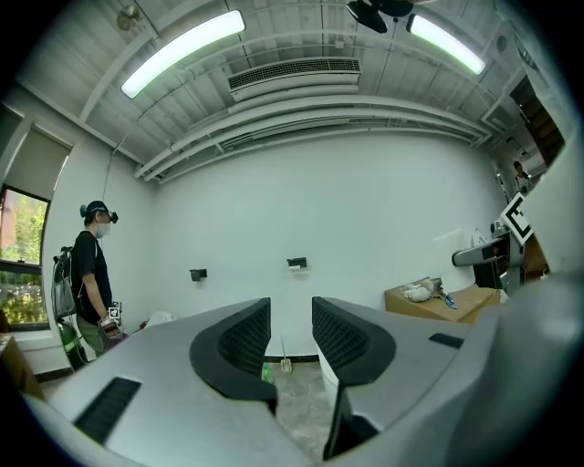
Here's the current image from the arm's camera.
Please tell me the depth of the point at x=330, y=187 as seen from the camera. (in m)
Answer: 1.437 m
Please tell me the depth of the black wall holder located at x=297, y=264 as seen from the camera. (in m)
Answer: 1.315 m
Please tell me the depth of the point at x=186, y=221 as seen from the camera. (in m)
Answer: 1.617 m
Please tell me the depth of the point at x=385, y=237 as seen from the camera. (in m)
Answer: 1.270 m
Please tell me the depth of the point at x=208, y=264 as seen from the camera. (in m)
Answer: 1.464 m
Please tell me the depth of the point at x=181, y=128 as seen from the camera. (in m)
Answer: 1.310 m
